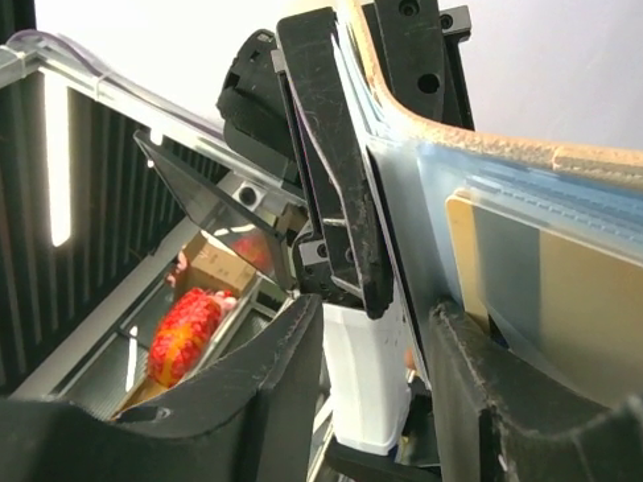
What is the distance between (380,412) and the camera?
1.459ft

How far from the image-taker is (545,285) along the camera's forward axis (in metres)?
0.122

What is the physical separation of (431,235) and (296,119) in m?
0.102

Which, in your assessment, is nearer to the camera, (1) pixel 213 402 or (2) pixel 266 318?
(1) pixel 213 402

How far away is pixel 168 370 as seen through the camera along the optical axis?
3780 millimetres

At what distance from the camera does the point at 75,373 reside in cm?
418.0

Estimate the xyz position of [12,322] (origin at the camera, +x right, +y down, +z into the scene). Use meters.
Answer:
(-1.787, 0.478, 3.530)

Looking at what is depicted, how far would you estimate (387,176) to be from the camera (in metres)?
0.138

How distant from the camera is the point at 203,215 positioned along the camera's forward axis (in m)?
0.829

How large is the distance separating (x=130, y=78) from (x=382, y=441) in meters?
0.572

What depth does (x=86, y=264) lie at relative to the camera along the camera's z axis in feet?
13.200

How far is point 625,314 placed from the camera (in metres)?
0.113

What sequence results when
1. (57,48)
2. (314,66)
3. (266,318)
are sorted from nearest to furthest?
(314,66) < (57,48) < (266,318)

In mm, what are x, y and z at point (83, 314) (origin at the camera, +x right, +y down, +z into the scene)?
(-1701, 536, 4332)

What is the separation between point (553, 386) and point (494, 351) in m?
0.017

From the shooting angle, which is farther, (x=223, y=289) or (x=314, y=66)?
(x=223, y=289)

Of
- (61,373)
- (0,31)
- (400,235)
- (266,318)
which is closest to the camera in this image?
(400,235)

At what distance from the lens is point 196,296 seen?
421.8 cm

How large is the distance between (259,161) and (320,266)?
12.0cm

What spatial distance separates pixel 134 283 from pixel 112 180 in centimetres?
103.6

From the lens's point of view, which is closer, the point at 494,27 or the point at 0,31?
the point at 494,27

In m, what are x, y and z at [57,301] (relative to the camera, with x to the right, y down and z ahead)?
(-1.703, 0.396, 3.915)

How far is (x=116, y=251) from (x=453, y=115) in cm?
439.2
